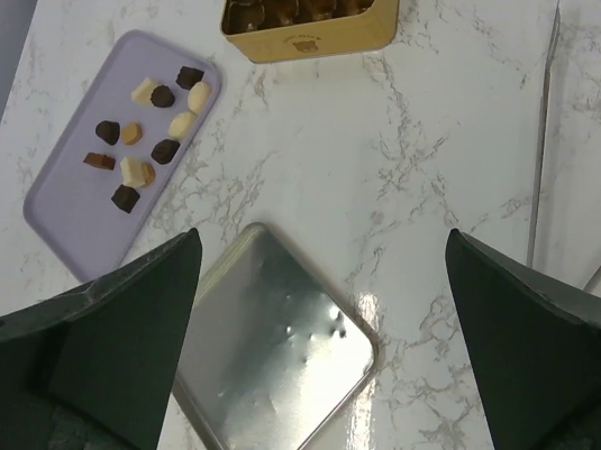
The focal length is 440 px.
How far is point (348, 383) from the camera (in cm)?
37.0
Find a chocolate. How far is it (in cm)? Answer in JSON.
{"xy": [165, 149], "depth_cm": 51.7}
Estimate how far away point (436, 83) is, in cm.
41.2
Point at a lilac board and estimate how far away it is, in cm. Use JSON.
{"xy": [71, 209], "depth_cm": 58.0}
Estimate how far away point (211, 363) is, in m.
0.431
